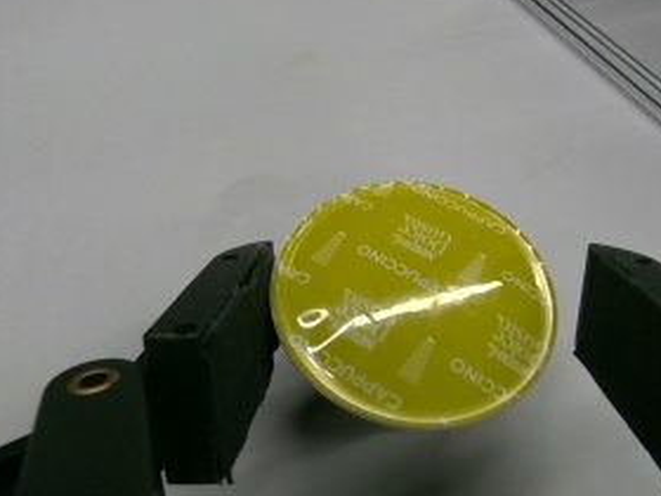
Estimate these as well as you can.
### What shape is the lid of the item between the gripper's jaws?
The lid is round.

### Using depth, how far is the yellow-lidded coffee capsule at pixel x=414, y=305 from the spot at pixel x=648, y=308? No need to be exact. Tell me briefly.
Around 42 mm.

### Distance of the spot at pixel x=213, y=338 from the lens? No need to be exact. Tell me briefly.
Close to 77 mm.

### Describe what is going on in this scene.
A Dolce Gusto cappuccino capsule with a shiny yellow-green lid sits between two black gripper jaws. The surface beneath it is plain and light grey, and a few dark parallel lines cross the top right corner.

### What's the 3D distance the spot at pixel x=336, y=282 to the spot at pixel x=76, y=393? No need to be exact. Tell me briefly.
About 50 mm apart.

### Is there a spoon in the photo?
No, there is no spoon.

### How far away from the viewer does the yellow-lidded coffee capsule at pixel x=414, y=305 sit? No need to be exact. Tell me briefly.
That's 100 mm.

